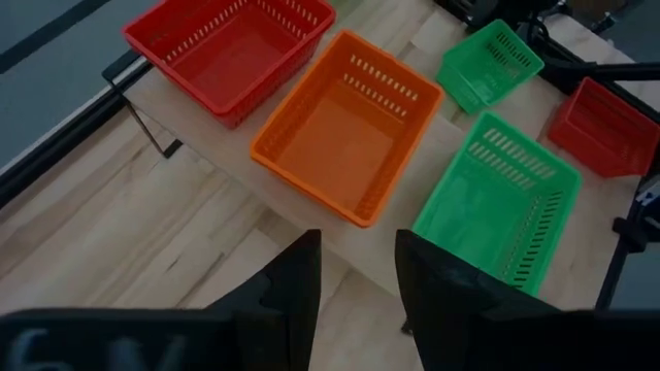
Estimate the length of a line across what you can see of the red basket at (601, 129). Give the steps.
Real size ≈ 12.0 cm
Edge pixels: (585, 164), (627, 105)
Size in pixels = √((627 - 585)² + (164 - 105)²) = 72 px
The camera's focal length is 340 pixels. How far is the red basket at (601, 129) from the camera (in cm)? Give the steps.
Depth = focal length × real size / size in pixels = 340 × 12.0 / 72 = 56.7 cm
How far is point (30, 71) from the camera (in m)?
1.31
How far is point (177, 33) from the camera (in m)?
0.31
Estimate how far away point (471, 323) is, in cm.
6.1
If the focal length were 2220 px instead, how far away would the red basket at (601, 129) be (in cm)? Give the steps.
Depth = focal length × real size / size in pixels = 2220 × 12.0 / 72 = 370.0 cm
